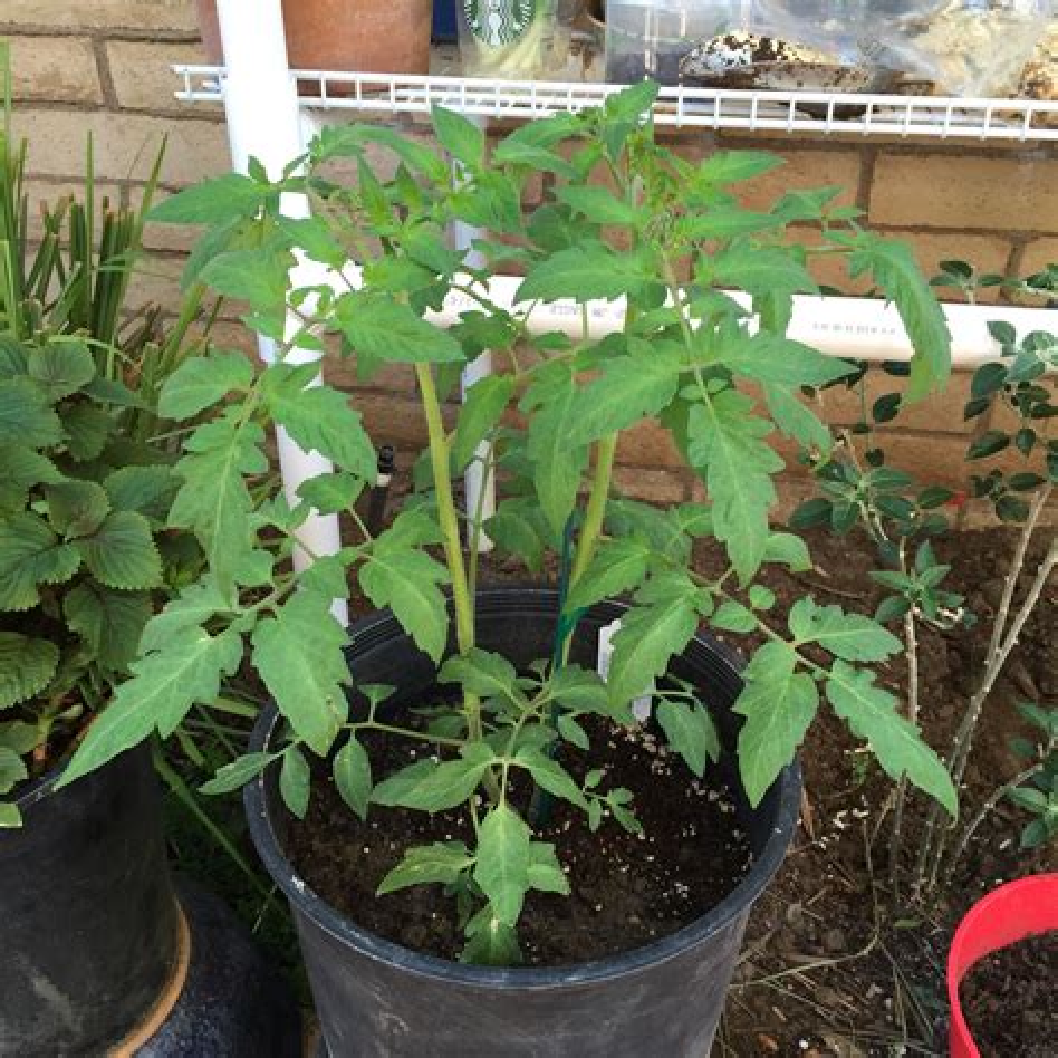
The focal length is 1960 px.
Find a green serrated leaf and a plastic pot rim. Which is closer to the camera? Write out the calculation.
Green serrated leaf: at (735, 474), depth ≈ 99.1 cm
Plastic pot rim: at (512, 972), depth ≈ 112.0 cm
Compare the depths: 99.1 < 112.0
Answer: green serrated leaf
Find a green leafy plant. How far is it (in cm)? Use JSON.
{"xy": [534, 460], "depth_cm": 113.9}
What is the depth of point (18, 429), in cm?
120.3
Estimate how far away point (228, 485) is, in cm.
99.7
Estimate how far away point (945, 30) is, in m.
1.380
